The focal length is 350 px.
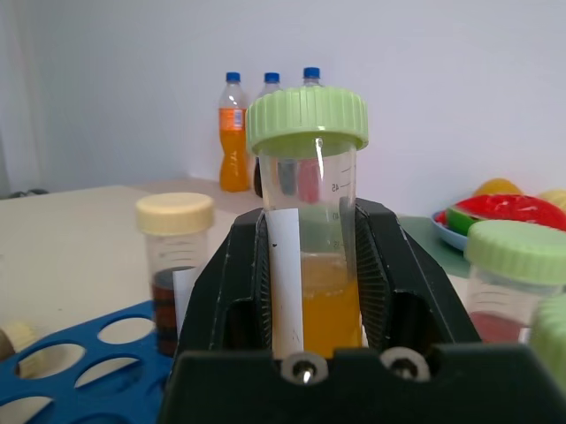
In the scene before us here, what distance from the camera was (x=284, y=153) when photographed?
82 millimetres

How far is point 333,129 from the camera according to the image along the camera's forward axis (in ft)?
0.257

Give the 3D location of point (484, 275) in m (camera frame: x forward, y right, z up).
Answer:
(0.131, 0.076, -0.024)

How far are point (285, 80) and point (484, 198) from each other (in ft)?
1.381

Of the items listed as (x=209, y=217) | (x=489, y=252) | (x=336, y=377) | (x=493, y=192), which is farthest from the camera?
(x=493, y=192)

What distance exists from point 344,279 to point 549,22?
1.834 feet

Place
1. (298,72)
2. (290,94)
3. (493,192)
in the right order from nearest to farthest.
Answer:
(290,94), (493,192), (298,72)

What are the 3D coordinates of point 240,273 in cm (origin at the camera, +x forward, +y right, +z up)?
(7.2, -0.8, -1.3)

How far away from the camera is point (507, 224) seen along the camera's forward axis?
136mm

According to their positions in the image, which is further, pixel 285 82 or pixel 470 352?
pixel 285 82

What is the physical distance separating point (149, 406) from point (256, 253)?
99mm

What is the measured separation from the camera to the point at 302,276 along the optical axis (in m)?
0.082

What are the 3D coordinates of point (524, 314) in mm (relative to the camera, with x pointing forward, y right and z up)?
(126, 88, -37)

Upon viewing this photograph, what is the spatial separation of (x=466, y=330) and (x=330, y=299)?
1.20 inches

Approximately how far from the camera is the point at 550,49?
457 millimetres

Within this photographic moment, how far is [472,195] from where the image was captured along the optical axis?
51.9 cm

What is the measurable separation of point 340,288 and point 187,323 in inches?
1.50

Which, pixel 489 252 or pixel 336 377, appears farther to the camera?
pixel 489 252

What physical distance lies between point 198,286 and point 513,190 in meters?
0.531

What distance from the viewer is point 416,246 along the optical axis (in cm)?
7.6

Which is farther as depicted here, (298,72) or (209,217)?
(298,72)

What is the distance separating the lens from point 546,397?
0.048m

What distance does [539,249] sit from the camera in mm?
115
